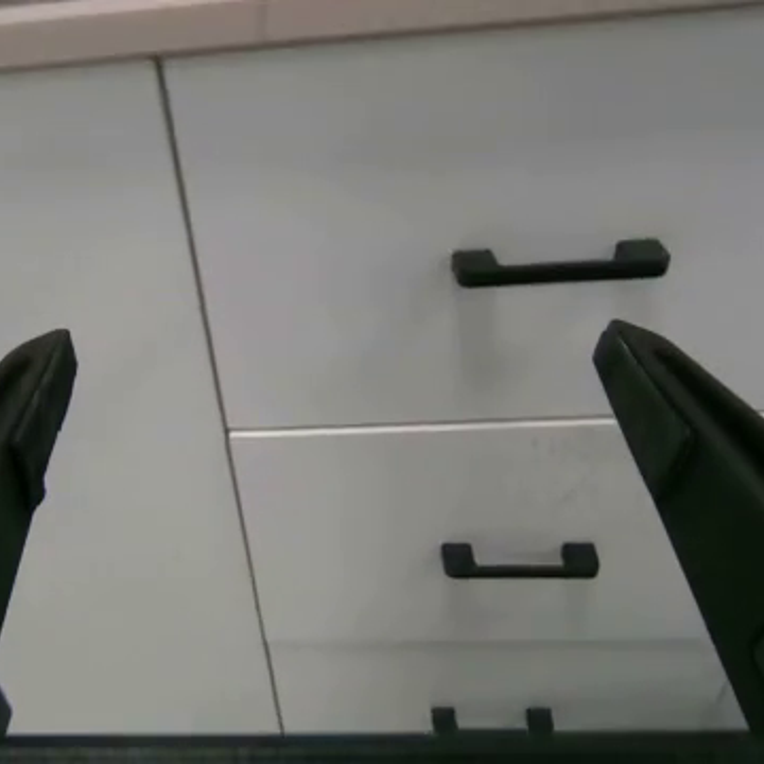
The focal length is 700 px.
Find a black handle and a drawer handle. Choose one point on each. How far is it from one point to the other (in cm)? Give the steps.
Black handle: pixel (639, 262), depth ≈ 34.1 cm
Drawer handle: pixel (578, 565), depth ≈ 46.4 cm
Offset across the image ≈ 18.2 cm
Depth offset = 46.4 - 34.1 = 12.3 cm
Straight-line distance = √(offset across the image² + depth offset²) = √(18.2² + 12.3²) = 22.0 cm
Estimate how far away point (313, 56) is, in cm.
30.8
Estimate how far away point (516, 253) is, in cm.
35.9
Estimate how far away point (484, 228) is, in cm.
35.2
